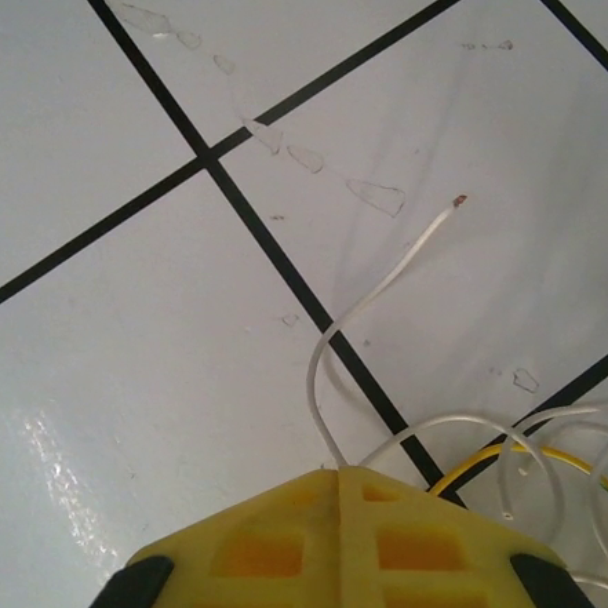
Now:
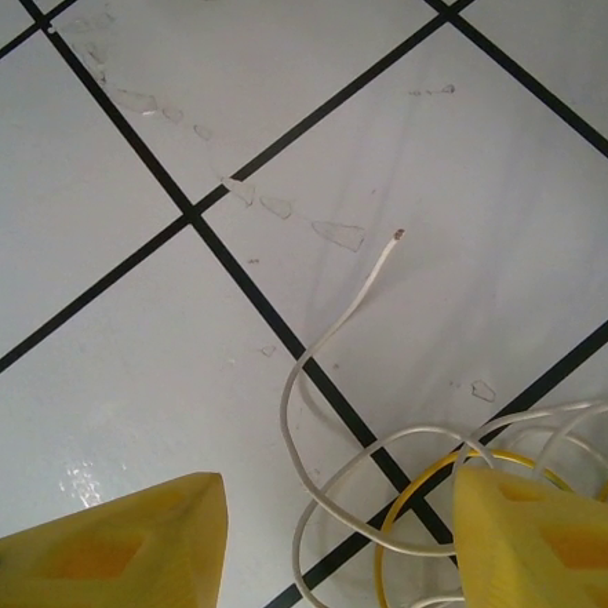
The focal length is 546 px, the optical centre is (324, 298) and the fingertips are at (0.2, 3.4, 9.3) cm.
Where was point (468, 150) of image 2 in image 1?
[523, 116]
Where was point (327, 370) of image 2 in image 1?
[356, 346]
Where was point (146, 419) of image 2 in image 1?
[146, 388]
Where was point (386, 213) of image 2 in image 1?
[430, 176]
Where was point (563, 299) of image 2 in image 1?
out of view
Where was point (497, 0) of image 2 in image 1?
out of view
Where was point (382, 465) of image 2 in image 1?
[412, 454]
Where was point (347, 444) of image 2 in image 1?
[375, 429]
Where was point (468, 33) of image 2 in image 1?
out of view
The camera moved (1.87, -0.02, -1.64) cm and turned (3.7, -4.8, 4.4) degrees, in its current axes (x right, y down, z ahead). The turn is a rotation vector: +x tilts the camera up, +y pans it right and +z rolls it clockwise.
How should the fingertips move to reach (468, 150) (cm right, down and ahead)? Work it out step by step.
Same point in image 1: (523, 116)
Lens distortion: small
Without the rotation = (523, 116) rotated by (-3.7, 4.8, -4.4) degrees = (558, 132)
Disparity in x = 558 - 468 = 90 px
Pixels from centre = 558 - 324 = 234 px
Depth = (focal length × move right - pixels from centre × move ahead) / disparity = (546 × 1.87 - 234 × (-1.64)) / 90 = (1021.02 - (-383.76)) / 90 = 1404.78 / 90 = 15.6 cm
Right of the camera = (x - centre x) × depth / focal length = (468 - 324) × 15.6 / 546 = 4.1 cm
Down from the camera = (y - centre y) × depth / focal length = (150 - 298) × 15.6 / 546 = -4.2 cm
From the fingertips = (right, down, depth) - fingertips = (4.1, -4.2, 15.6) - (0.2, 3.4, 9.3) = (3.9, -7.6, 6.3) cm
Would the fingertips close on that exact spot? no
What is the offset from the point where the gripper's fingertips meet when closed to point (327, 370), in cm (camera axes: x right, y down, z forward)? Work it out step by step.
Same point in image 1: (356, 346)
Lens distortion: small
Without the rotation = (356, 346) rotated by (-3.7, 4.8, -4.4) degrees = (408, 378)
Disparity in x = 408 - 327 = 81 px
Pixels from centre = 408 - 324 = 84 px
Depth = (focal length × move right - pixels from centre × move ahead) / disparity = (546 × 1.87 - 84 × (-1.64)) / 81 = (1021.02 - (-137.76)) / 81 = 1158.78 / 81 = 14.3 cm
Right of the camera = (x - centre x) × depth / focal length = (327 - 324) × 14.3 / 546 = 0.1 cm
Down from the camera = (y - centre y) × depth / focal length = (370 - 298) × 14.3 / 546 = 1.9 cm
From the fingertips = (right, down, depth) - fingertips = (0.1, 1.9, 14.3) - (0.2, 3.4, 9.3) = (-0.1, -1.5, 5.0) cm
Would the fingertips close on that exact spot? no
